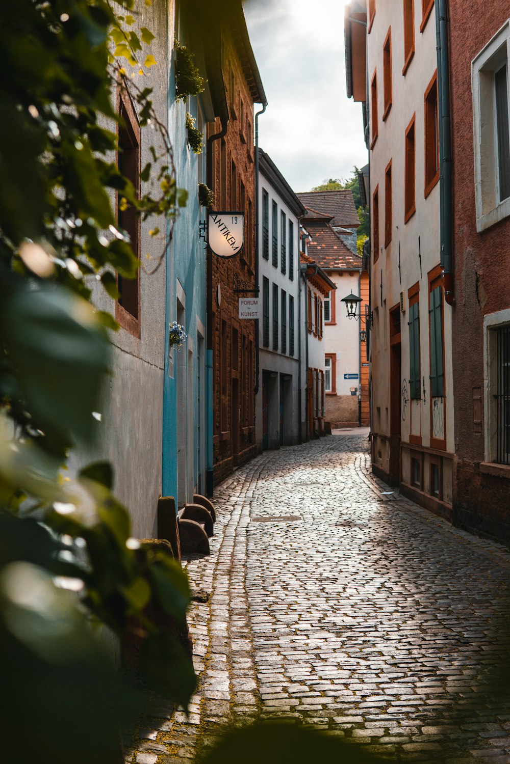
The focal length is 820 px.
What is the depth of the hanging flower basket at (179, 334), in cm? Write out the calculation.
Edges: (174, 321), (174, 347)
Physical size ≈ 25.8 cm
Apparent size = 347 - 321 = 26 px
Depth = focal length · physical size / apparent size = 820 · 25.8 / 26 = 813.7 cm
